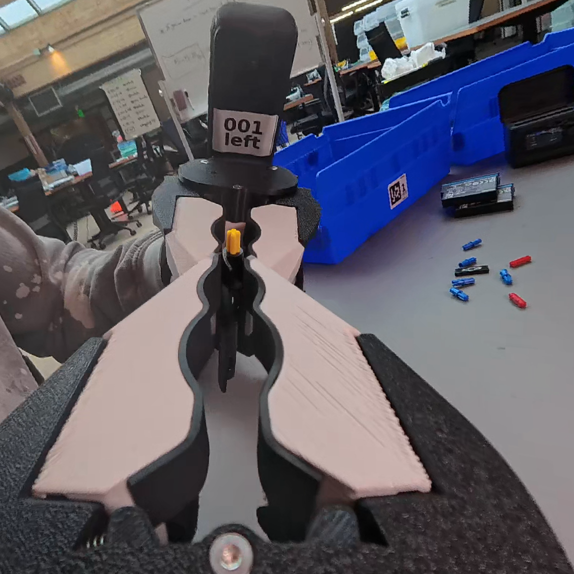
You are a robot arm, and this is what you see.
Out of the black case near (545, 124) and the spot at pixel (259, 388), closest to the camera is the spot at pixel (259, 388).
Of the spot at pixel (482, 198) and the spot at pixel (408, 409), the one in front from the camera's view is the spot at pixel (408, 409).
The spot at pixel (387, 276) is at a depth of 0.393 m.
